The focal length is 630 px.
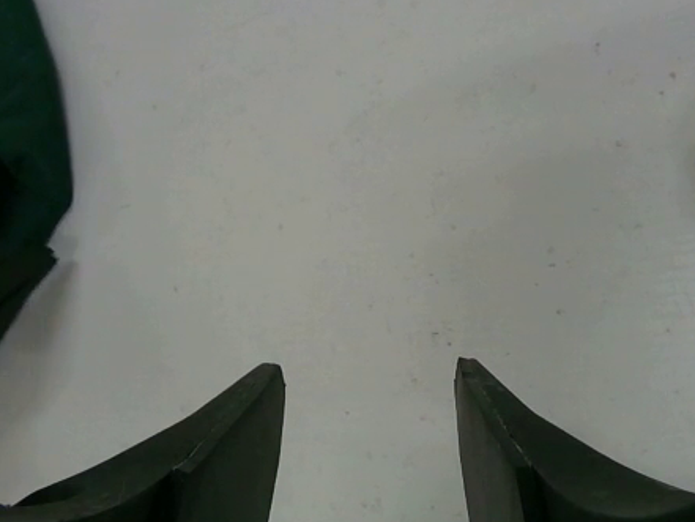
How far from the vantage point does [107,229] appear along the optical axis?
405mm

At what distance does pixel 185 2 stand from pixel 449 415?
1.015 ft

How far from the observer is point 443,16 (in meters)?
0.275

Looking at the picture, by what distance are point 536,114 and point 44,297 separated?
353mm

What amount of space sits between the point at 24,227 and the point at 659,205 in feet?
1.332

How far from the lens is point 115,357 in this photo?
37.3cm

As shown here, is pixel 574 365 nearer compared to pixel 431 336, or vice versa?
pixel 574 365

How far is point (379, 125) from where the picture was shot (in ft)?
0.935

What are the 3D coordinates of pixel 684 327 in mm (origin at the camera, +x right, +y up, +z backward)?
(108, -21, -190)

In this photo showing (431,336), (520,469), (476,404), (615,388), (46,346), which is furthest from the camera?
(46,346)

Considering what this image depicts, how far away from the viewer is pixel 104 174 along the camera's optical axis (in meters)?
0.421

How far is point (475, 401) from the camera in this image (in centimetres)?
11.2

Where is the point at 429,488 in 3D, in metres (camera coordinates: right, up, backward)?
(0.031, -0.087, -0.232)

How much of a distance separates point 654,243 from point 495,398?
0.399ft

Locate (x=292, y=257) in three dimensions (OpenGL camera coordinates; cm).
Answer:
(-2.6, 0.1, -30.1)

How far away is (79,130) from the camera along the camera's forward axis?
45.2 cm

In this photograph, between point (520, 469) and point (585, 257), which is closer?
point (520, 469)

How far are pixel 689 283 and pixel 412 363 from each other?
10.7 cm

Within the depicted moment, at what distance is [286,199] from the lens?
1.024 feet

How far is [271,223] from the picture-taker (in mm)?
315

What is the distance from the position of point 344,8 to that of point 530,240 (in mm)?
160

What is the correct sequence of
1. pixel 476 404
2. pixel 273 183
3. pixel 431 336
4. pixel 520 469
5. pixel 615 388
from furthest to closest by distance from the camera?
pixel 273 183, pixel 431 336, pixel 615 388, pixel 476 404, pixel 520 469

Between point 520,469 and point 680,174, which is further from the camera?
point 680,174
